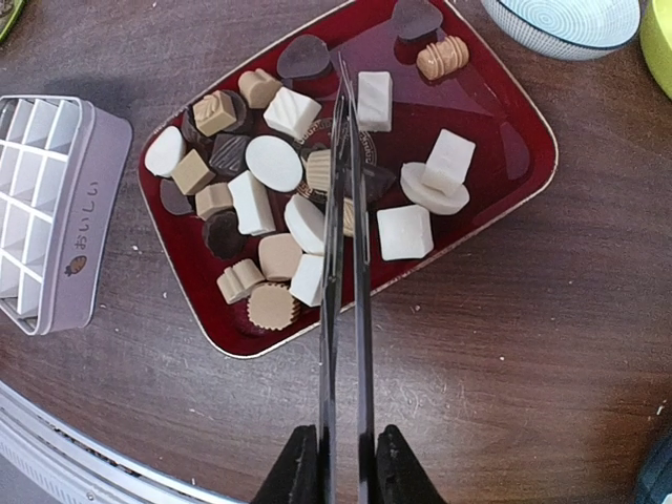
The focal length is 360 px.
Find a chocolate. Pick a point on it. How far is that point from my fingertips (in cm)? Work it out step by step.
Where the fingertips would meet: at (346, 440), depth ≈ 9.2 cm
Chocolate: at (223, 238), depth ≈ 20.2 cm
Ahead = object depth - fingertip depth = 20.2 - 9.2 = 11.0 cm
Right of the fingertips ≈ -7.1 cm
Down from the fingertips ≈ -6.1 cm
Distance = √(ahead² + right² + down²) = √(11.0² + (-7.1)² + (-6.1)²) = 14.4 cm
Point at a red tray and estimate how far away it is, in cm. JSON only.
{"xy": [479, 104], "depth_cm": 19.7}
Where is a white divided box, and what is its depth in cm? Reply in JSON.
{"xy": [64, 147], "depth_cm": 21.4}
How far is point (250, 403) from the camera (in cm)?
21.9
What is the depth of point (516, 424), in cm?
19.0
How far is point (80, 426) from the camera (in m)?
0.249
